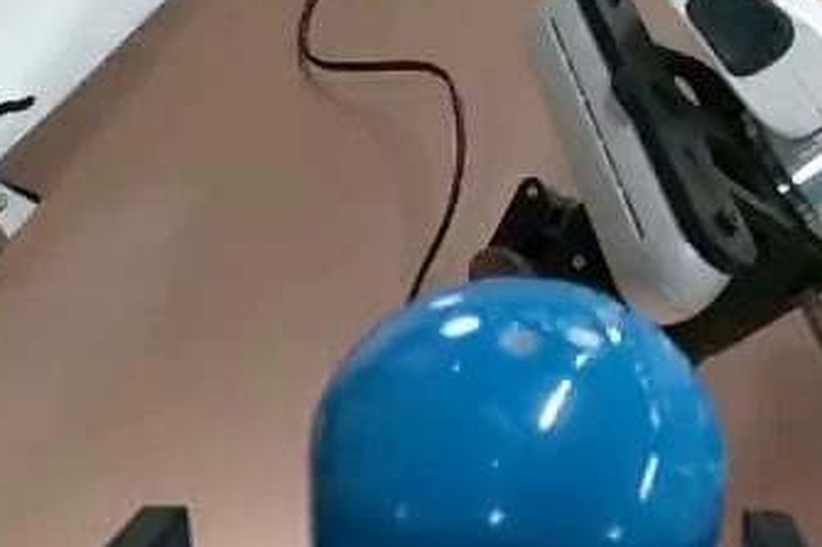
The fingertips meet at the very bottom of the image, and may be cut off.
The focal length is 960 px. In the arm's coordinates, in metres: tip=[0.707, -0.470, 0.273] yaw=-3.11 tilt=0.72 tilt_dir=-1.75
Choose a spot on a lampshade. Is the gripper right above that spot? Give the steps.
Lampshade: pixel (518, 447)
Going straight down, the gripper lands at: (472, 525)
Error right in the image ≈ -0.001 m
Error up in the image ≈ -0.006 m (measured parallel to the ground, though from here the point appears above the landing spot)
Image right, in the arm's axes = (cos(yaw), sin(yaw)) = (cos(-3.11), sin(-3.11)) = (-1.000, -0.032)
Image up, in the arm's axes = (-sin(yaw), cos(yaw)) = (0.032, -1.000)
Move = error right * image right + error up * image up = -0.001 * (-1.000, -0.032) + (-0.006) * (0.032, -1.000) = (0.001, 0.006) m
Goal = tip + move = (0.707, -0.470) + (0.001, 0.006) = (0.708, -0.464) m
Length of the move = sqrt(0.001^2 + 0.006^2) = 0.006 m
Lined up (within 0.02 m)? 0.006 < 0.02, so yes
